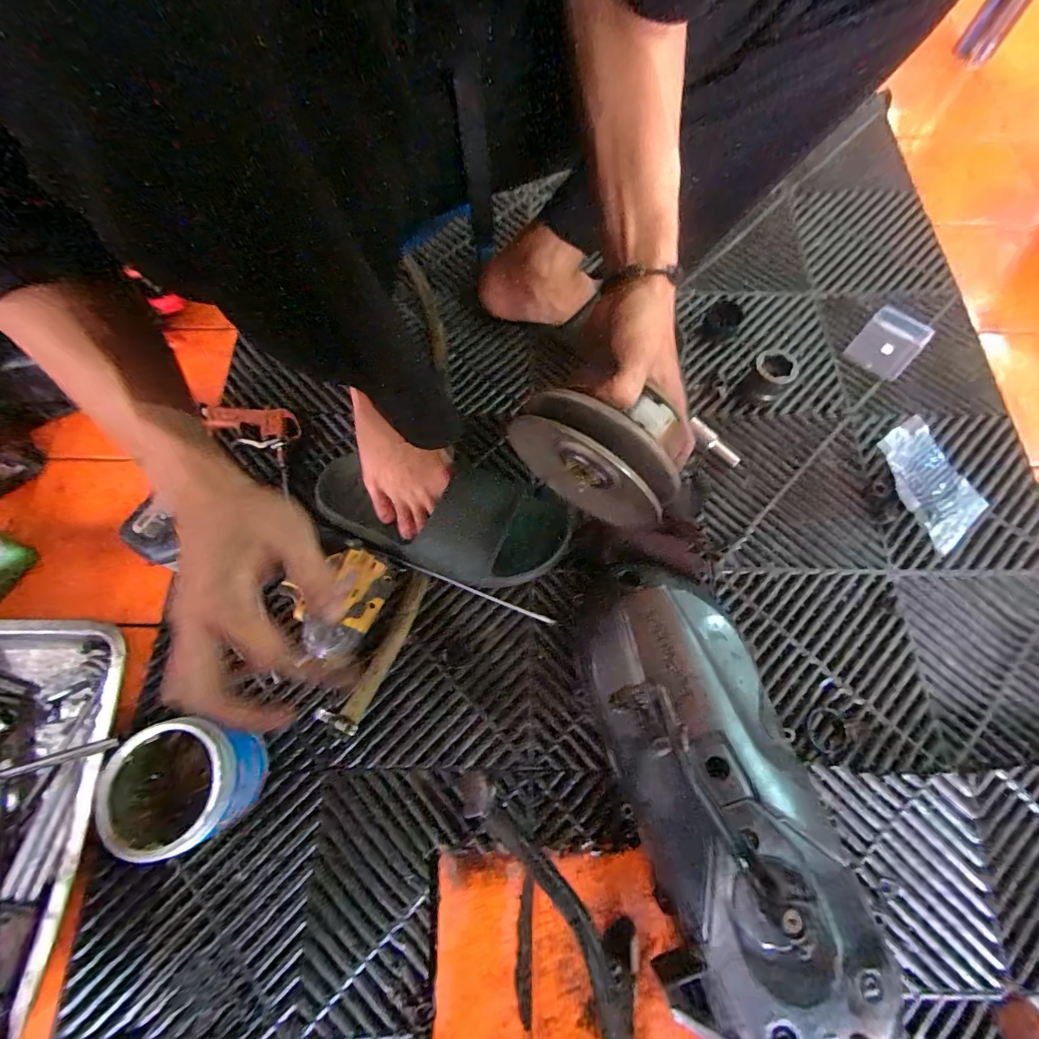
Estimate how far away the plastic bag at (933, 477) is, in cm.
52.3
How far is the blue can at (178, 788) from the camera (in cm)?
40.3
